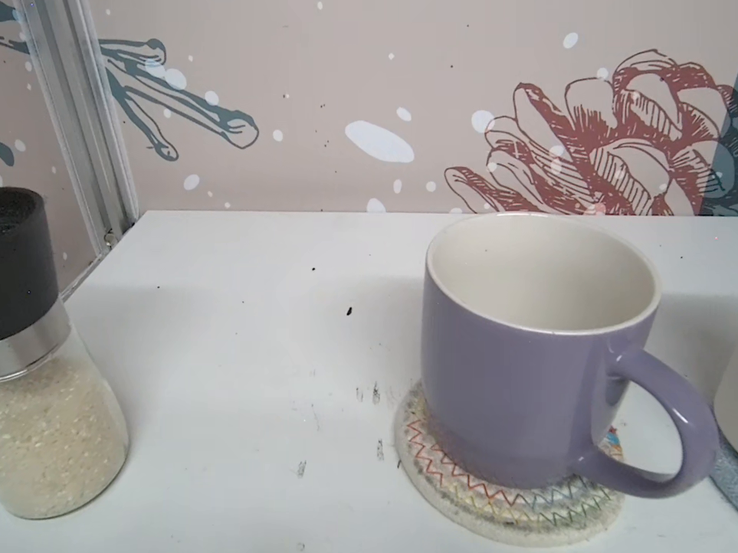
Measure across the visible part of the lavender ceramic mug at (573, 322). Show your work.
True size: about 10.4 cm
Edges: (564, 476), (579, 221)
Apparent size = sqrt((579 - 564)^2 + (476 - 221)^2) = 255 px
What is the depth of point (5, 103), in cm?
41.1
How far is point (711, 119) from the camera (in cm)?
42.1
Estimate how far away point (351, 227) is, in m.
0.447
